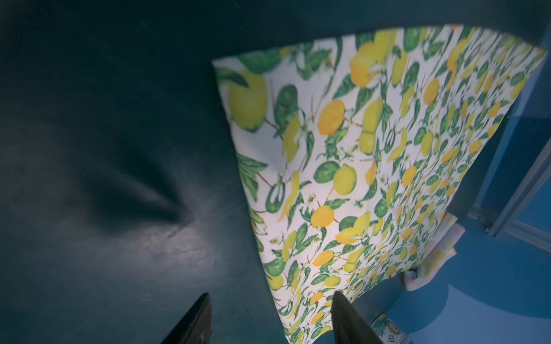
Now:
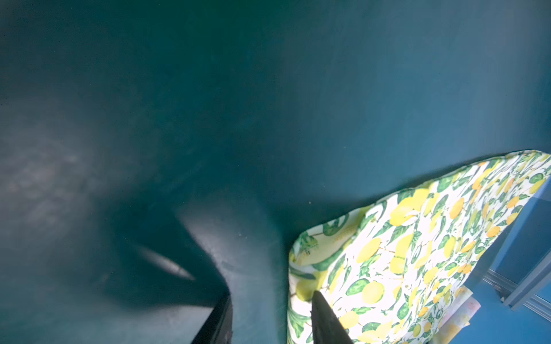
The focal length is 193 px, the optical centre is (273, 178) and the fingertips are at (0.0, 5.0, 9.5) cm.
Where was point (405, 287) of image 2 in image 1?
[381, 180]
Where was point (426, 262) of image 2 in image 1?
[402, 155]
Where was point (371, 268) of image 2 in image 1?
[339, 147]
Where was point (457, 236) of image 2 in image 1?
[434, 131]
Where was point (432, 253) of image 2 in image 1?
[408, 146]
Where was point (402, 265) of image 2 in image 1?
[372, 142]
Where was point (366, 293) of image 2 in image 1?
[338, 182]
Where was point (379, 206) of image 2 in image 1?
[332, 40]
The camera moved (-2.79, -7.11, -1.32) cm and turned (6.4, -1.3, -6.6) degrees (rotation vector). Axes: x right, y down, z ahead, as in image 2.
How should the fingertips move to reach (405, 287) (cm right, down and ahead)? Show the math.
Same point in image 1: (381, 180)
Lens distortion: small, but non-square pixels can throw off triangulation
Depth by eye ≈ 18.8 cm
Right of the camera ≈ 13.0 cm
Down from the camera ≈ 9.9 cm
From the fingertips = (right, down, depth) − fingertips = (13.0, 9.9, 18.8) − (0.0, 5.0, 9.5) = (13.0, 4.9, 9.3) cm
Would the fingertips close on that exact spot? no
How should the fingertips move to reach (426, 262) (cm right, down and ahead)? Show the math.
Same point in image 1: (402, 155)
Lens distortion: small, but non-square pixels can throw off triangulation
Depth by eye ≈ 19.9 cm
Right of the camera ≈ 15.9 cm
Down from the camera ≈ 8.1 cm
From the fingertips = (right, down, depth) − fingertips = (15.9, 8.1, 19.9) − (0.0, 5.0, 9.5) = (15.9, 3.1, 10.4) cm
Would the fingertips close on that exact spot? no
